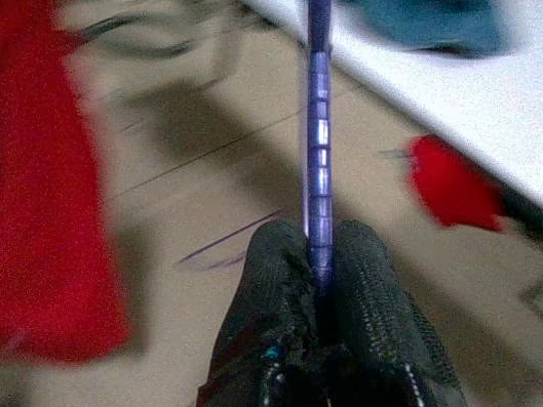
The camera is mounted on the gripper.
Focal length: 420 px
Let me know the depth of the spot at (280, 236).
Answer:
8.4 centimetres
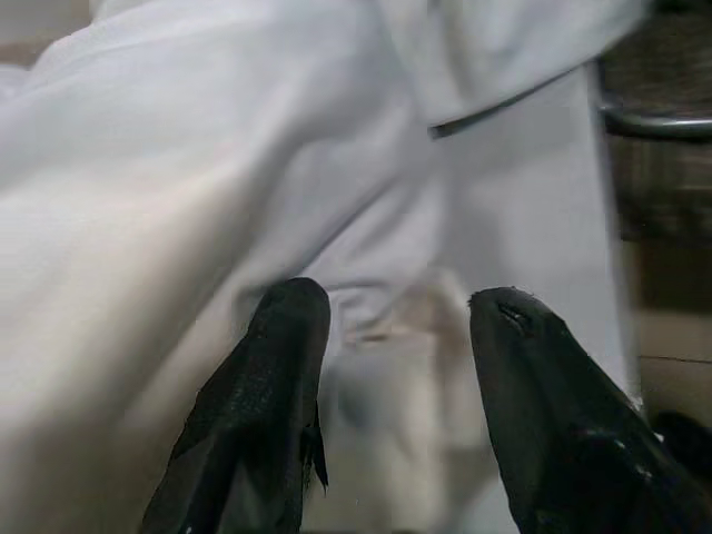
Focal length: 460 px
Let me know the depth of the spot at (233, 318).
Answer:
8.8 centimetres
